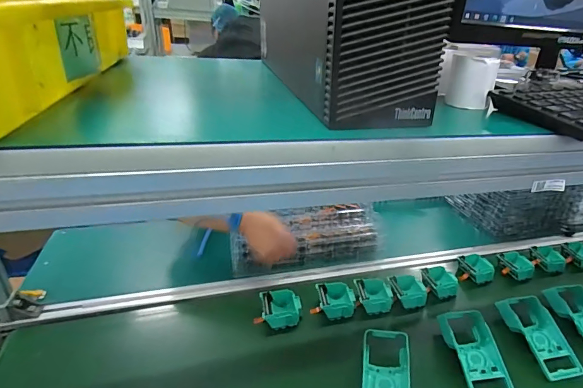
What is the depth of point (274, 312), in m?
0.754
